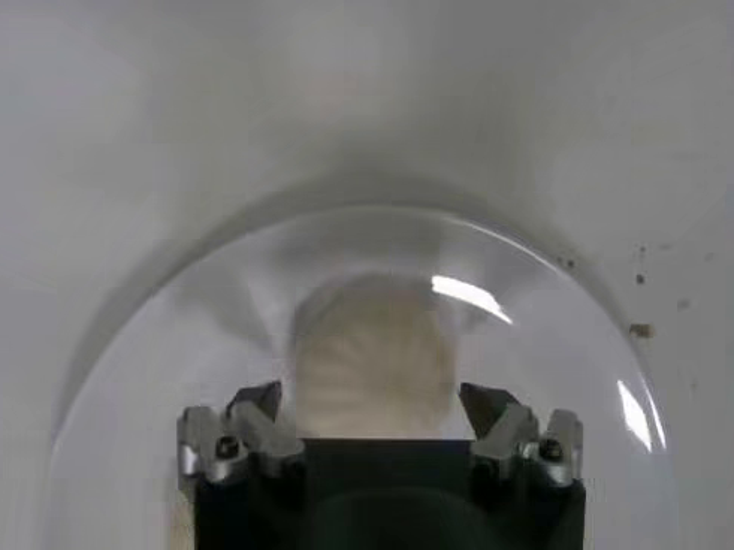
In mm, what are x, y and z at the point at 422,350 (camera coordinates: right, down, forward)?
(28, 38, 250)

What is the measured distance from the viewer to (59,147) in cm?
23.1

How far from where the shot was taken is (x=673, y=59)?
286mm

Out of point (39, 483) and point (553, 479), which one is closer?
point (553, 479)

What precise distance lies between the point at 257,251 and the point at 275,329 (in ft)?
0.127

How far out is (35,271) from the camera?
22.9 cm

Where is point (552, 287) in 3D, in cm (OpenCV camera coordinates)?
(9.3, 0.6, 24.9)

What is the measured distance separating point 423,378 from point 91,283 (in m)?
0.172

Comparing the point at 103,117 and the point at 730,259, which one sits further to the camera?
the point at 730,259

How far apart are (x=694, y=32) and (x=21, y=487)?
17.11 inches

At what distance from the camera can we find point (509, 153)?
0.882 feet

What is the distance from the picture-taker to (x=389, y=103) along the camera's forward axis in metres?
0.258

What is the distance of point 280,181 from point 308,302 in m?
0.064

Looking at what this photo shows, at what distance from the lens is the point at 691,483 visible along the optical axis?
0.945ft

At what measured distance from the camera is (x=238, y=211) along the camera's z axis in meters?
0.245

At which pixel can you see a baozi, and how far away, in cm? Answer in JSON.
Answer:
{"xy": [372, 360], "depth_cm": 24.7}

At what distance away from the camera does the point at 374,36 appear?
25.6 centimetres
